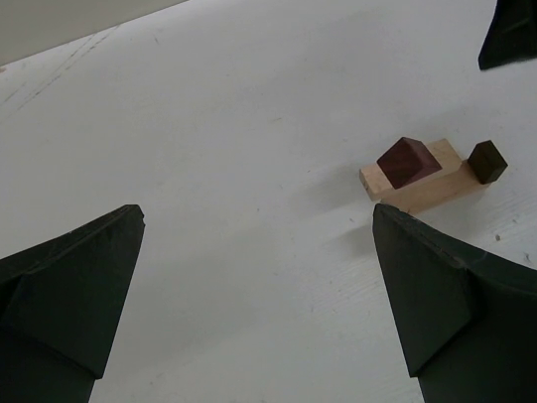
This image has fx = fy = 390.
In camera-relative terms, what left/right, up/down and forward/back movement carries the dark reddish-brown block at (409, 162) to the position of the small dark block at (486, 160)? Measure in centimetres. 9.2 to the right / 0.3 up / 5.9 forward
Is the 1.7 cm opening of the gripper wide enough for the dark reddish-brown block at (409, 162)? No
